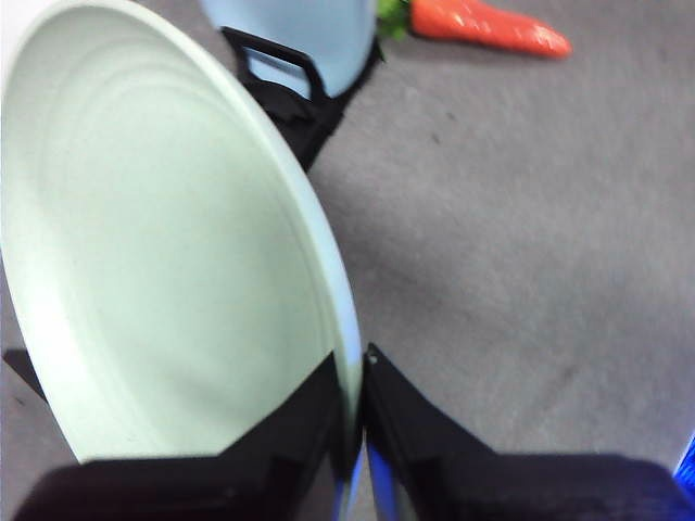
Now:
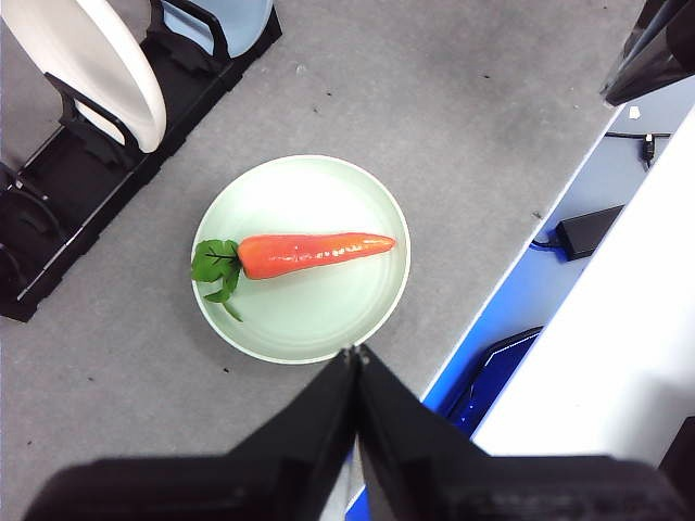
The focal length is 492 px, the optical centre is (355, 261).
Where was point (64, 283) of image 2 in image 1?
hidden
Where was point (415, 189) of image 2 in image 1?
[586, 223]
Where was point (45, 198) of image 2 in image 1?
hidden
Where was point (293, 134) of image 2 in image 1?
[413, 174]
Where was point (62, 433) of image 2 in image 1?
out of view
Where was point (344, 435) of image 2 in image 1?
on the gripper
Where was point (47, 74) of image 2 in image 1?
hidden
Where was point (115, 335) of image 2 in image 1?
hidden
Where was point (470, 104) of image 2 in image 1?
[645, 97]
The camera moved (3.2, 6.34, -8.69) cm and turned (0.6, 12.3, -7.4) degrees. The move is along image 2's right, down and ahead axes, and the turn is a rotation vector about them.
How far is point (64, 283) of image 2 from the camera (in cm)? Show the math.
Match in image 1: hidden, so can't triangulate
Depth ≈ 48.1 cm
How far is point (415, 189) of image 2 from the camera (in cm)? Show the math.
Match in image 1: (586, 223)
Lens distortion: small
Without the rotation = (586, 223) rotated by (-0.6, -12.3, 7.4) degrees = (470, 252)
Shift in y = 252 - 189 = 63 px
Pixels from centre = 252 - 261 = -9 px
Depth = (focal length × move down - pixels from centre × move ahead) / shift = (492 × 6.34 - (-9) × (-8.69)) / 63 = (3119.28 - 78.21) / 63 = 3041.07 / 63 = 48.3 cm
